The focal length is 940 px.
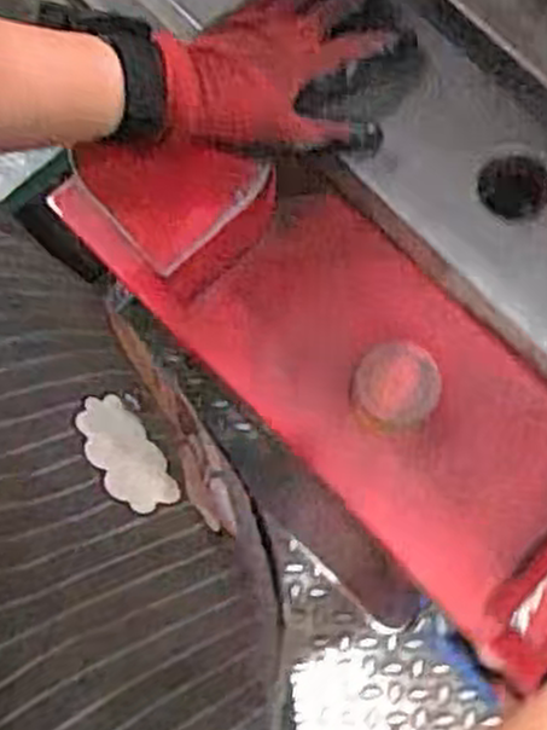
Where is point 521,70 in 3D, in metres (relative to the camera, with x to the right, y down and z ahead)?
(0.170, -0.202, 0.628)

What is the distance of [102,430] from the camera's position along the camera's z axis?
12.31 inches

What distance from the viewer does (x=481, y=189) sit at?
625 millimetres

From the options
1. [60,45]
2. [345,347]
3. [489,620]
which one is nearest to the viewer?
[60,45]

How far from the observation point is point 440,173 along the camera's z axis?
62.5cm

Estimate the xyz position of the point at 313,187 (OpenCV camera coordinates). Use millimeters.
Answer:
(27, -119, 627)

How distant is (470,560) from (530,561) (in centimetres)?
4.0

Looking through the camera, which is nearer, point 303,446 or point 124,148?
point 124,148

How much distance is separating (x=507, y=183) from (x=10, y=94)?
1.048 ft

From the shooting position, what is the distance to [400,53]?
0.617m

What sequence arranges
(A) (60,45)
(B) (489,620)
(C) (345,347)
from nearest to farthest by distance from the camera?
(A) (60,45) → (B) (489,620) → (C) (345,347)

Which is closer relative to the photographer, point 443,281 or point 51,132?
point 51,132

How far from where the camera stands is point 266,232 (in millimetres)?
645

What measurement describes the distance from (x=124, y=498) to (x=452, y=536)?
1.229 feet

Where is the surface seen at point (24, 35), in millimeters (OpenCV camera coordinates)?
(-134, -179, 514)

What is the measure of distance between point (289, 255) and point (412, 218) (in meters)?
0.090

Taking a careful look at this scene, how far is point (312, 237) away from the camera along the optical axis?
0.649 metres

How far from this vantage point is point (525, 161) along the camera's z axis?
0.619m

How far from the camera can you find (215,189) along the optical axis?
1.898 feet

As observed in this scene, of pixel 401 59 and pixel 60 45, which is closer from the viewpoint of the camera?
pixel 60 45

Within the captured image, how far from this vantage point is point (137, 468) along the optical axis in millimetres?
312

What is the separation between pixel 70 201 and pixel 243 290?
0.136 m

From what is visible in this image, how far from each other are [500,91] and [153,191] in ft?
0.809
